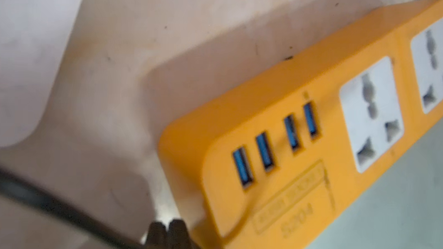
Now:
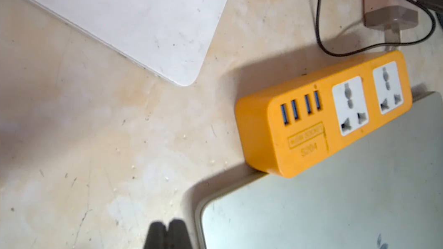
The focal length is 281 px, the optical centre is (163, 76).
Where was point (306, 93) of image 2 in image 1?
[287, 112]
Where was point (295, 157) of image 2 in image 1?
[268, 245]
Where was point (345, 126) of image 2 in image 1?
[363, 154]
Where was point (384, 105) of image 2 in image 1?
[429, 97]
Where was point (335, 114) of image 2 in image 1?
[346, 137]
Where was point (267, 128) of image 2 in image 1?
[205, 207]
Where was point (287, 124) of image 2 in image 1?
[249, 185]
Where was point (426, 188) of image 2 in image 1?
out of view
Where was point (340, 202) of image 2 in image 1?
out of view
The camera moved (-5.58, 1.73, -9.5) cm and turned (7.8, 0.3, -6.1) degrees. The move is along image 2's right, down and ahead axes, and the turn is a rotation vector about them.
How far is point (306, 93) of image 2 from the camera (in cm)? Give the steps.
Same point in image 1: (287, 112)
Lens distortion: small
Corrected for the turn = (287, 112) rotated by (-7.8, -0.3, 6.1) degrees = (282, 165)
Disparity in y = 165 - 93 = 72 px
Pixels from centre = 165 - 76 = 89 px
Depth = (focal length * move down - pixels from centre * move ahead) / disparity = (281 * 1.73 - 89 * (-9.5)) / 72 = (486.13 - (-845.5)) / 72 = 1331.63 / 72 = 18.5 cm
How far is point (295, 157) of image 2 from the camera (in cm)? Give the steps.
Same point in image 1: (268, 245)
Lens distortion: small, but non-square pixels can throw off triangulation
Depth: about 17.6 cm
